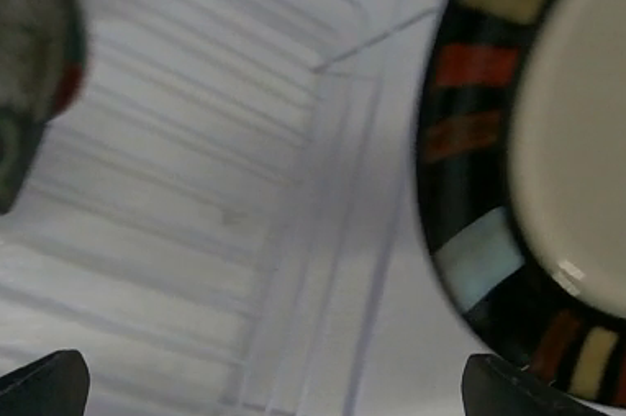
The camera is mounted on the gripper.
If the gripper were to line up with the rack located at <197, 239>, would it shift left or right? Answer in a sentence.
The rack located at <197, 239> lies to the gripper's left.
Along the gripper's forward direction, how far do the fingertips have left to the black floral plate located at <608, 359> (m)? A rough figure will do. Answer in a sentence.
The approach-axis offset between the TCP and the black floral plate located at <608, 359> is 0.05 meters.
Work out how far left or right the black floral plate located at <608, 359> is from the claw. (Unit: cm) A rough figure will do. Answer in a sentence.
Laterally, the black floral plate located at <608, 359> lies away from the gripper tips by 12 centimeters to the right.
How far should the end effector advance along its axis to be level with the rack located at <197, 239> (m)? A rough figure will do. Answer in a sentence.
The axial distance from the jaws to the rack located at <197, 239> is 0.19 meters.
